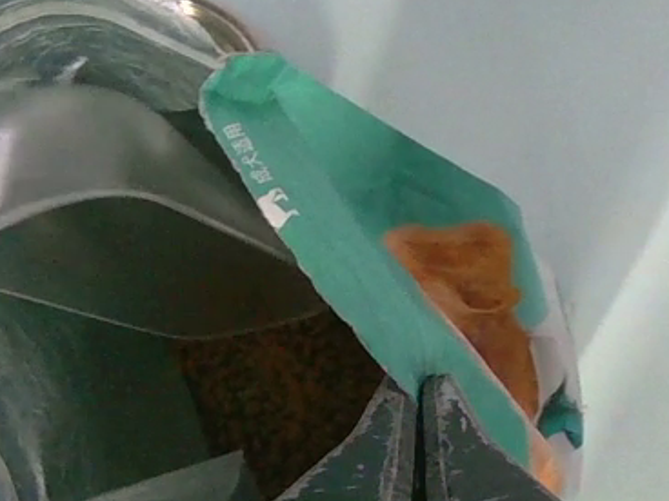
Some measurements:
How far from the bag located at (x=346, y=216) is the surface at (x=591, y=55)? Use a full sentence. The surface at (x=591, y=55) and the bag located at (x=346, y=216) sit about 17.0 inches from each other.
In this image, is the bag located at (x=346, y=216) over 10 inches away from the camera? Write 1 for yes and 0 for no. 0
What distance separates the surface at (x=329, y=467) from the camera? Use a full sentence. The surface at (x=329, y=467) sits 3.7 inches from the camera.
Range to the surface at (x=644, y=169)? Use a full sentence. Along the camera's viewing axis, the surface at (x=644, y=169) is 20.5 inches out.
Of the surface at (x=591, y=55) and the surface at (x=24, y=363), is the latter farther from the camera? Write 1 for yes and 0 for no. 0
Please tell me the depth of the surface at (x=606, y=325) as seen from the camera. Use a full sentence. Looking through the camera, the surface at (x=606, y=325) is about 20.0 inches away.
If I'm looking through this camera, how far away is the surface at (x=255, y=118)? Use a full sentence. The image puts the surface at (x=255, y=118) at a depth of 6.4 inches.
